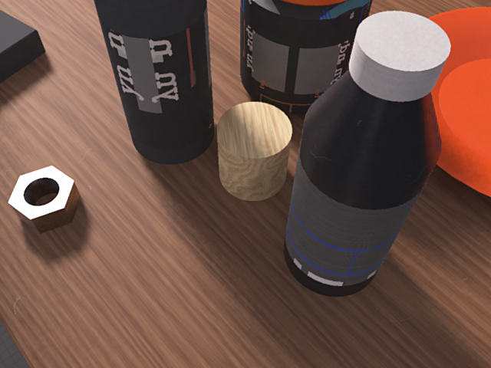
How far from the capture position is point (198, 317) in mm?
256

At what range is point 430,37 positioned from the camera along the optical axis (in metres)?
0.158

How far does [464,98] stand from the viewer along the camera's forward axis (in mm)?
346

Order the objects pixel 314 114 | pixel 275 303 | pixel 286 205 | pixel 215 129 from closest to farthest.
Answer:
pixel 314 114
pixel 275 303
pixel 286 205
pixel 215 129

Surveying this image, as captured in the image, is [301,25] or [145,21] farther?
[301,25]

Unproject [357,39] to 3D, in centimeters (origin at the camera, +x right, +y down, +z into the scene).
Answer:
(3.6, -4.7, 15.7)

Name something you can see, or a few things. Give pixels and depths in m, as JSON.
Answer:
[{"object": "nut", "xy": [41, 188], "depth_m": 0.293}]

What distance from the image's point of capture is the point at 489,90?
351mm

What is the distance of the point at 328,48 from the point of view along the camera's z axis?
11.38 inches

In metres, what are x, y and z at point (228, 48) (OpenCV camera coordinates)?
(-0.013, -0.105, 0.379)

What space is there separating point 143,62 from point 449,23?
0.828ft

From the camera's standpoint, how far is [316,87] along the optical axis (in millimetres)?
313

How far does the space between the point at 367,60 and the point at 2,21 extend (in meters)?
0.313

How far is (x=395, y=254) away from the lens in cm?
27.9

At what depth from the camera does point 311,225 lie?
0.219 metres

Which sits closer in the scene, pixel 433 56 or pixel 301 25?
pixel 433 56

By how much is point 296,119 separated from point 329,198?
15.1 centimetres

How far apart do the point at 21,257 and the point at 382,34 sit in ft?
0.739
